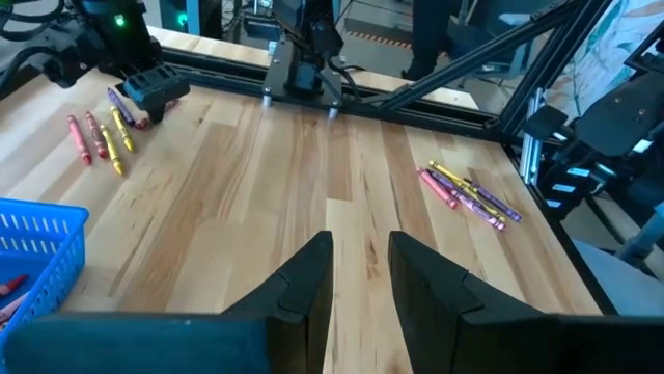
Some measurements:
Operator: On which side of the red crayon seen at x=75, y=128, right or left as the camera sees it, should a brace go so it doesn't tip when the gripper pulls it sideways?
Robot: right
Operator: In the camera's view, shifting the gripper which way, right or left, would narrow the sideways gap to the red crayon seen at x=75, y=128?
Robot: left
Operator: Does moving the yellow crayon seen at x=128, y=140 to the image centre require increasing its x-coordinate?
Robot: yes
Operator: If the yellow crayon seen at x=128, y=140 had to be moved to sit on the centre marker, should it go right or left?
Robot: right
